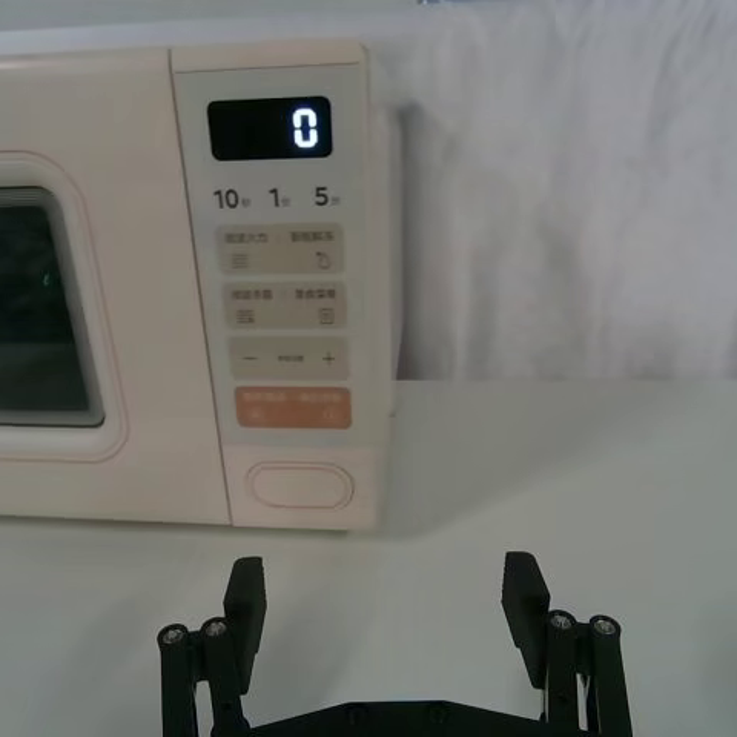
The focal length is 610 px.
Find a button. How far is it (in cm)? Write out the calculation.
Location: (280, 484)
Edge pixels: (247, 482), (351, 488)
Size in the image = √((351 - 247)² + (488 - 482)²) = 104 px
Real size ≈ 5.5 cm
Depth = focal length × real size / size in the image = 610 × 5.5 / 104 = 32.3 cm
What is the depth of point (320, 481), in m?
0.317
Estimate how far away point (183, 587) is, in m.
0.312
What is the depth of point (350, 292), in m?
0.274
